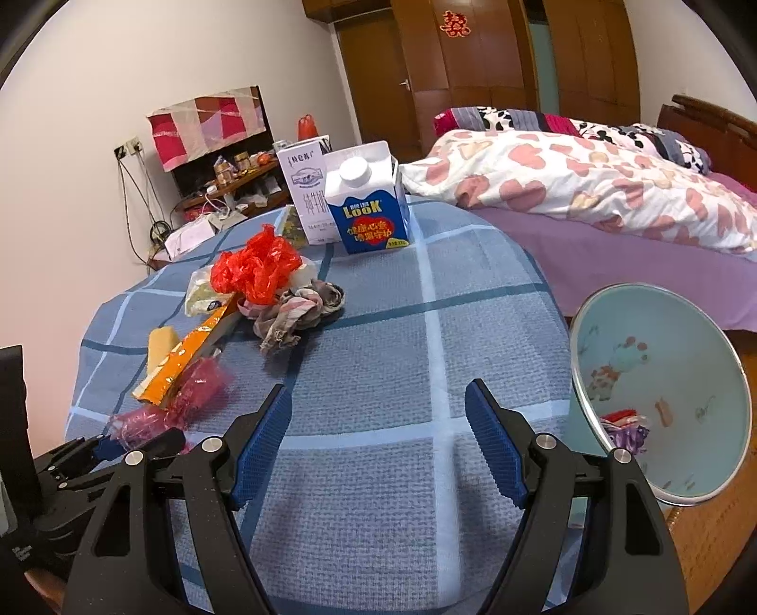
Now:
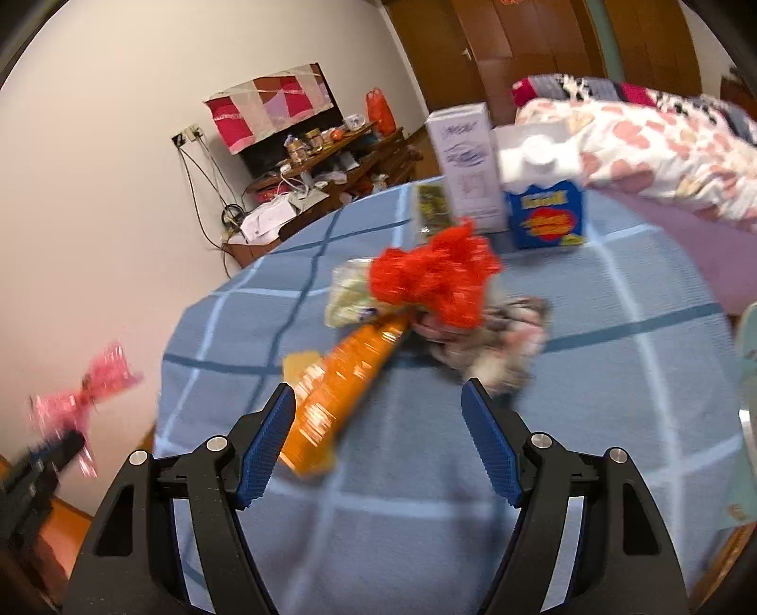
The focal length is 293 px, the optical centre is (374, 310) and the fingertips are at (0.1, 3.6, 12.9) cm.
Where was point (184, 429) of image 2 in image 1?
[90, 398]
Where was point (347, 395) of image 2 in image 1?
[184, 363]
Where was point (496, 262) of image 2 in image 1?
[296, 256]
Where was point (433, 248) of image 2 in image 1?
[247, 248]
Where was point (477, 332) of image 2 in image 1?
[272, 308]
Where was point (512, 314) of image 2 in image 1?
[296, 293]
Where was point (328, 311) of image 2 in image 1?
[186, 304]
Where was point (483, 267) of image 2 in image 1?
[280, 259]
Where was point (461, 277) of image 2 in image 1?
[259, 268]
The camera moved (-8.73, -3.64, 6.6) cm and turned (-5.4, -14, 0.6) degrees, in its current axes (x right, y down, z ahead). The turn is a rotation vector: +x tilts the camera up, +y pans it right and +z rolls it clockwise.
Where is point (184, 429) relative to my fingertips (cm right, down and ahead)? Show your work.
Match in image 1: (90, 398)
Lens distortion: too large to triangulate
Depth ≈ 23.5 cm
Right of the camera ≈ -19.5 cm
Down from the camera ≈ 12.2 cm
Offset = (right, down, depth) − fingertips = (-19.5, 12.2, 23.5) − (0.1, 3.6, 12.9) = (-19.6, 8.6, 10.6) cm
Between the fingers? no
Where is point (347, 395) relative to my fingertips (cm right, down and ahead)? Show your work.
Match in image 1: (184, 363)
Lens distortion: too large to triangulate
Depth ≈ 17.8 cm
Right of the camera = (x − centre x) × depth / focal length = (347 − 374) × 17.8 / 293 = -1.6 cm
Down from the camera = (y − centre y) × depth / focal length = (395 − 310) × 17.8 / 293 = 5.2 cm
Offset = (right, down, depth) − fingertips = (-1.6, 5.2, 17.8) − (0.1, 3.6, 12.9) = (-1.7, 1.6, 4.9) cm
Between the fingers? no
